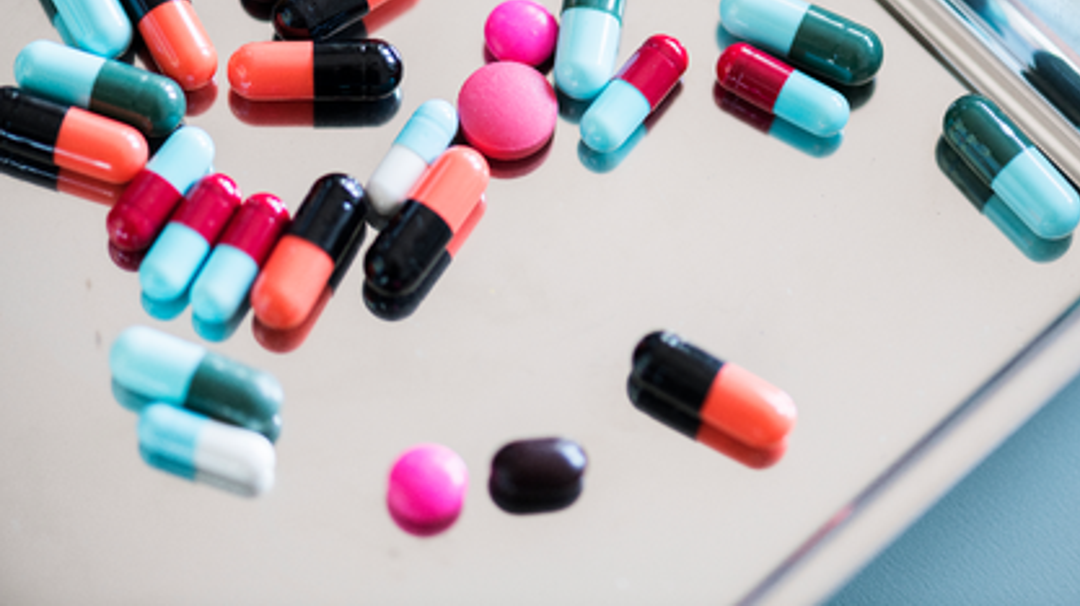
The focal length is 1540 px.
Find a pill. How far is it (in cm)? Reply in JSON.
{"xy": [314, 71], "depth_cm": 16.2}
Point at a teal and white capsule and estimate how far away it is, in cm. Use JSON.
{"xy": [102, 86], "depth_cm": 16.0}
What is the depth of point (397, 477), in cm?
14.9
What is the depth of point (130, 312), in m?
0.156
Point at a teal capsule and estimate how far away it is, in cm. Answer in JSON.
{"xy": [195, 379], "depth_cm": 15.0}
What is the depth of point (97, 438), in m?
0.151
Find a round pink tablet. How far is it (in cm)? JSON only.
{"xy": [506, 110], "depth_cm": 16.1}
